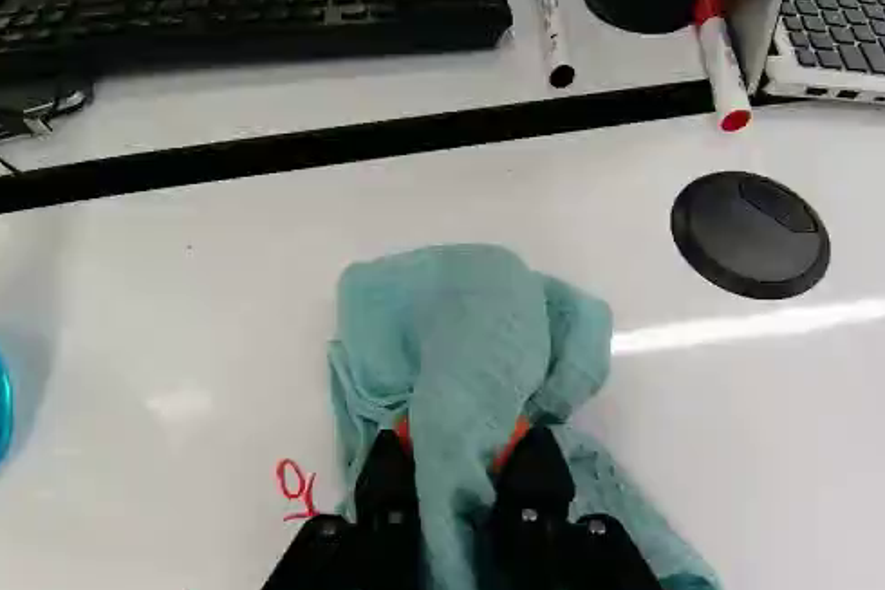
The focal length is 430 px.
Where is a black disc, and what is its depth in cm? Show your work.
Pixel: (745, 230)
Edge pixels: (672, 209), (828, 261)
Apparent size = sqrt((828 - 672)**2 + (261 - 209)**2) = 164 px
Actual size ~ 9.2 cm
Depth = focal length * actual size / apparent size = 430 * 9.2 / 164 = 24.1 cm
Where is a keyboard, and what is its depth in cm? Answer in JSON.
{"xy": [846, 22], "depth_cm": 30.0}
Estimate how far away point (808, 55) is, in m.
0.284
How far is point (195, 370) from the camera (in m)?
0.225
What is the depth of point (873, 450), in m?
0.207
